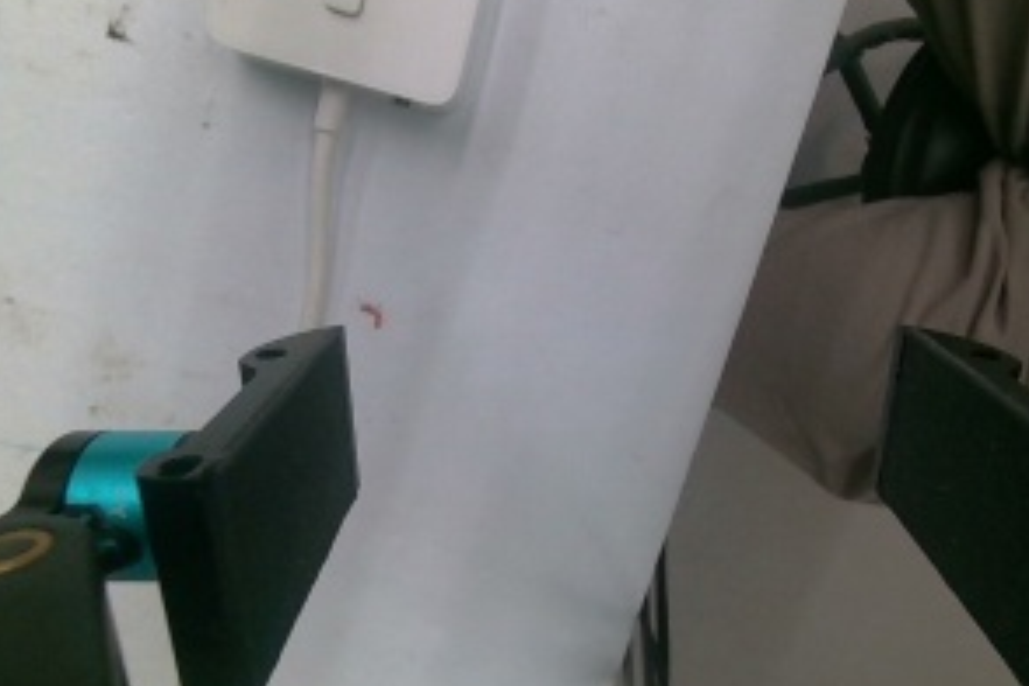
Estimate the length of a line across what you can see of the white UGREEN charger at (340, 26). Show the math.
Real span ≈ 8.5 cm
Opposite edges: (211, 26), (470, 26)
Span in the image = 470 - 211 = 259 px
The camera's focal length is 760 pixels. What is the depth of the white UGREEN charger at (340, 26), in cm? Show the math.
Depth = focal length · real span / span in the image = 760 · 8.5 / 259 = 24.9 cm
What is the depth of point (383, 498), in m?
0.324
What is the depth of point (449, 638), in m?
0.342
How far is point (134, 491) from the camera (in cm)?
7.9
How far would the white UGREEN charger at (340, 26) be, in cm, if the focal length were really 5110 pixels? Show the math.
Depth = focal length · real span / span in the image = 5110 · 8.5 / 259 = 167.7 cm
